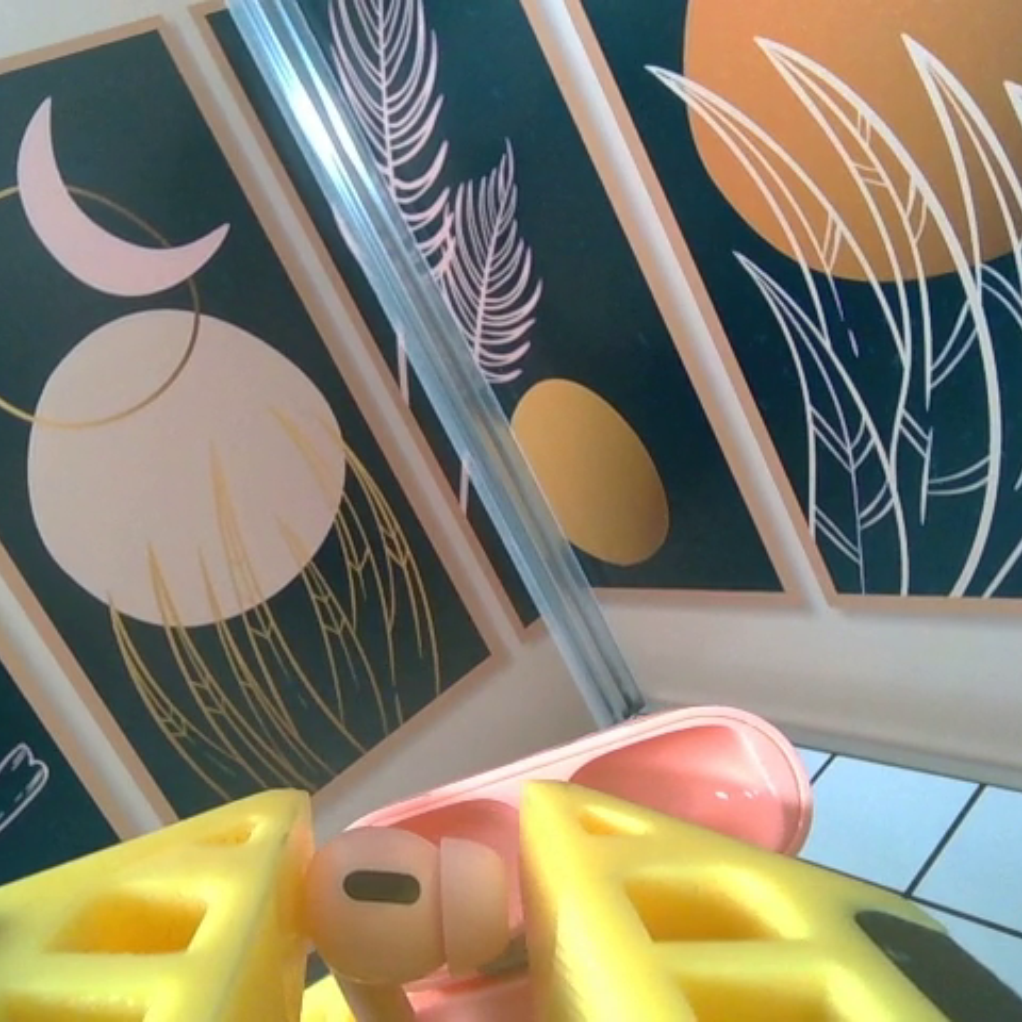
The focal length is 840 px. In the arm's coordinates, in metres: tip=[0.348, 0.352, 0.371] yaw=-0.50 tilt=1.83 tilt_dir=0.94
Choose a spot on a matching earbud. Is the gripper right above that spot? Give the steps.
Matching earbud: at (384, 905)
Spot straight below the gripper: (419, 831)
Error right in the image ≈ -0.006 m
Error up in the image ≈ -0.006 m
Image right, in the arm's axes = (cos(yaw), sin(yaw)) = (cos(-0.50), sin(-0.50)) = (0.878, -0.479)
Image up, in the arm's axes = (-sin(yaw), cos(yaw)) = (0.479, 0.878)
Move = error right · image right + error up · image up = -0.006 · (0.878, -0.479) + (-0.006) · (0.479, 0.878) = (-0.008, -0.002) m
Goal = tip + move = (0.348, 0.352) + (-0.008, -0.002) = (0.340, 0.350) m
Length of the move = √((-0.008)² + (-0.002)²) = 0.008 m
Lined up (within 0.02 m)? 0.008 < 0.02, so yes
